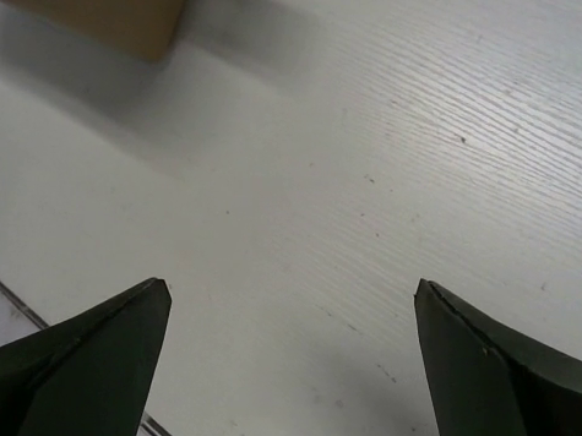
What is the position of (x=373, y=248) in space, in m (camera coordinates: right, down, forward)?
(0.053, 0.020, 0.310)

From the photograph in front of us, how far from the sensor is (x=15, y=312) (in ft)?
1.48

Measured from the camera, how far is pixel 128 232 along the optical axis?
1.308 feet

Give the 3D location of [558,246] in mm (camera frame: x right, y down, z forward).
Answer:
(152, 16, 265)

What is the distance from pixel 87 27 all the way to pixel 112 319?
268mm

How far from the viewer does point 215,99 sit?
1.206 ft

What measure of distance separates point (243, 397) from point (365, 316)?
113 mm

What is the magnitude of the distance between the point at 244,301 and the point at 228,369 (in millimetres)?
52

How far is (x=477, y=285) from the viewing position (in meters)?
0.28

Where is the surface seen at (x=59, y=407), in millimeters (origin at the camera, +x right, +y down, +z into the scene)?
(-43, 35, 88)

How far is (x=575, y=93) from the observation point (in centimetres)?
26.5

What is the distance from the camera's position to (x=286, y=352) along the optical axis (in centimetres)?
33.4

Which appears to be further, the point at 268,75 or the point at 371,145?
the point at 268,75

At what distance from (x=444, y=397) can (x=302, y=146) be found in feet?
0.78

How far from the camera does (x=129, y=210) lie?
39.9cm

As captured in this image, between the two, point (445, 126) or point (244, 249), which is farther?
point (244, 249)

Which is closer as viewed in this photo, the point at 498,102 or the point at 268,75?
the point at 498,102

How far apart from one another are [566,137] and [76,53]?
0.39 m

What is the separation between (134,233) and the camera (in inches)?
15.59

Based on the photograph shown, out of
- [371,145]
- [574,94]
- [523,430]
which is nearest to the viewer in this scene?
[523,430]

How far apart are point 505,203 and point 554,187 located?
28 millimetres

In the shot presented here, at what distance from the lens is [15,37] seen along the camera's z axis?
466mm

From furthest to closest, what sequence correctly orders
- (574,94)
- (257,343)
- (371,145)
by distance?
(257,343) > (371,145) > (574,94)
